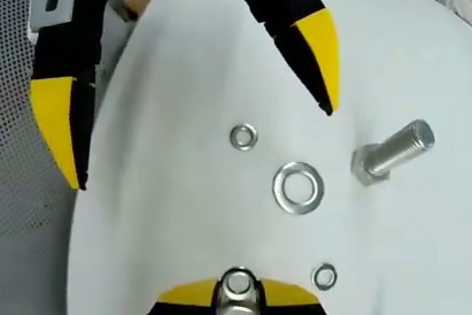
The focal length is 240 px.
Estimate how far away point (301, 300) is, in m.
0.082
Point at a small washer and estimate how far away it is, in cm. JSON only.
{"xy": [296, 168], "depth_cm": 16.3}
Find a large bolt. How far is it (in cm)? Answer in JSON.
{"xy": [373, 160], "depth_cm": 14.5}
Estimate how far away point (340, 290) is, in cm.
14.3
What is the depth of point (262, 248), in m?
0.151
